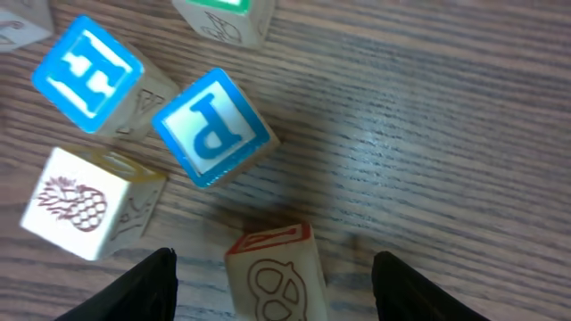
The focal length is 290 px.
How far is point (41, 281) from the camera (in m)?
0.129
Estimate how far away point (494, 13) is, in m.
0.116
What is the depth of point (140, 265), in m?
0.079
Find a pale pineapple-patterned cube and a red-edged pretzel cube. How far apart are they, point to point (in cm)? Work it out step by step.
Pale pineapple-patterned cube: pixel (77, 204), depth ≈ 9.7 cm
Red-edged pretzel cube: pixel (271, 267), depth ≈ 9.1 cm
Offset across the image ≈ 6.8 cm
Depth offset = 9.7 - 9.1 = 0.6 cm
Straight-line distance = √(offset across the image² + depth offset²) = √(6.8² + 0.6²) = 6.8 cm
